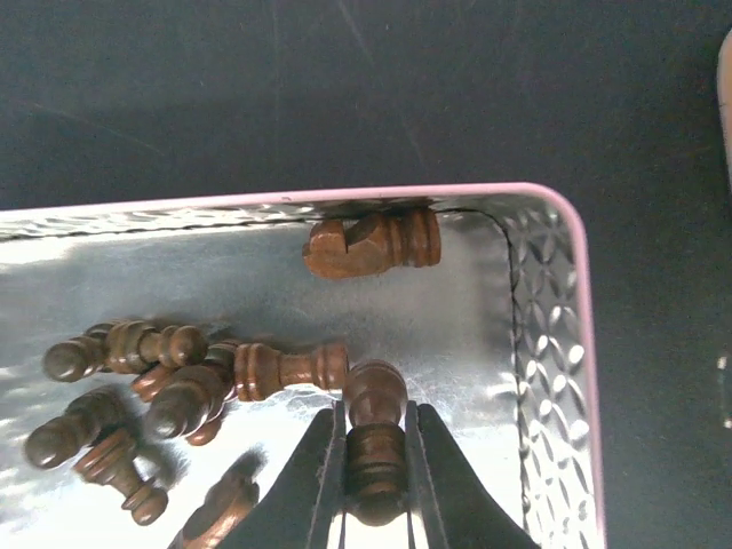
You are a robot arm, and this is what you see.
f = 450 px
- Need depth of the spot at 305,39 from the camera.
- 5.5 inches
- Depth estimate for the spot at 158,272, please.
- 5.4 inches
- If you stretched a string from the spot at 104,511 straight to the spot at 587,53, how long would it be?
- 8.3 inches
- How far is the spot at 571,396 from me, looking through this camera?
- 4.1 inches
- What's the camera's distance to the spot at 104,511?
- 5.5 inches
